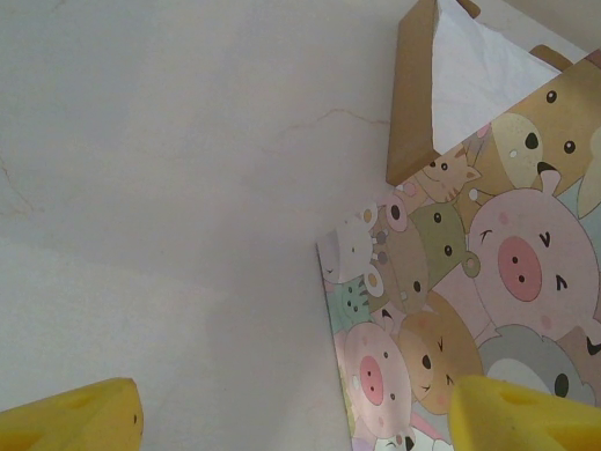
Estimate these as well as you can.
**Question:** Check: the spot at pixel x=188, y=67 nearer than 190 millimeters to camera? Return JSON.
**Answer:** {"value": false}

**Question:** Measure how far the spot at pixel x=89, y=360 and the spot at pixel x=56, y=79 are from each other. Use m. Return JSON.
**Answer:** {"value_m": 0.18}

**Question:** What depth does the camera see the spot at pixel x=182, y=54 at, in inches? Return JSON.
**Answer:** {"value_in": 13}

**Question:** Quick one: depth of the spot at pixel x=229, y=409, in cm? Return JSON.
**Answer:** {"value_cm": 27}

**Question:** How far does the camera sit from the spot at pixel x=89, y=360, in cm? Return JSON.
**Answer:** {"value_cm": 24}

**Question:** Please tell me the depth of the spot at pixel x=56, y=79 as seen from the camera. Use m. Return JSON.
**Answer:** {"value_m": 0.29}

